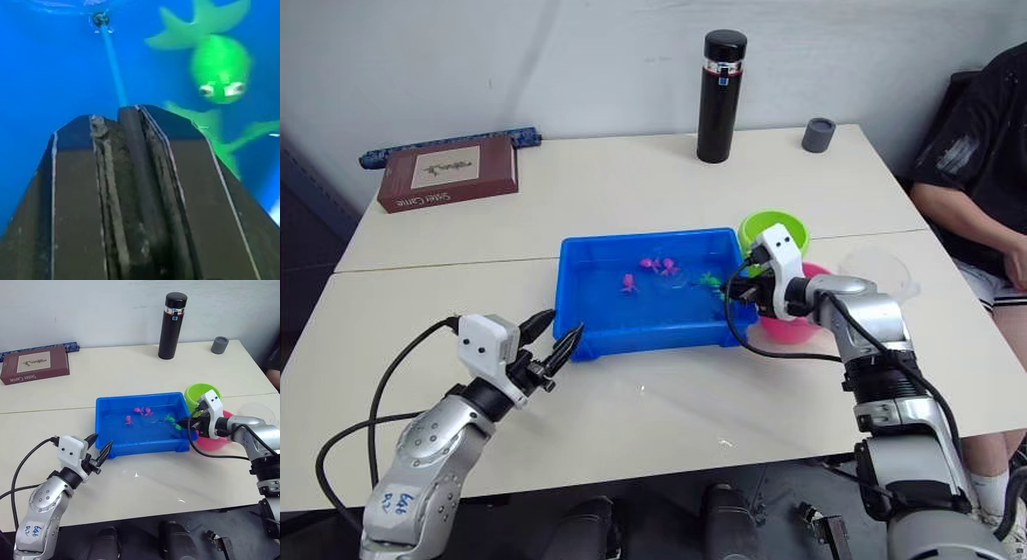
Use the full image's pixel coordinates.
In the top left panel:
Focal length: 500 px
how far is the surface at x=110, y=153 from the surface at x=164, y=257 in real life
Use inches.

0.7 inches

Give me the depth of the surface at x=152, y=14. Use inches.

7.0 inches

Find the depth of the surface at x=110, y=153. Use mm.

75 millimetres

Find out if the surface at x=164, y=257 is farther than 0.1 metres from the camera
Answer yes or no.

No

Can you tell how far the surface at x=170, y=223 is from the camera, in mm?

66 millimetres

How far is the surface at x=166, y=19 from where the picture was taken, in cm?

17.5 centimetres

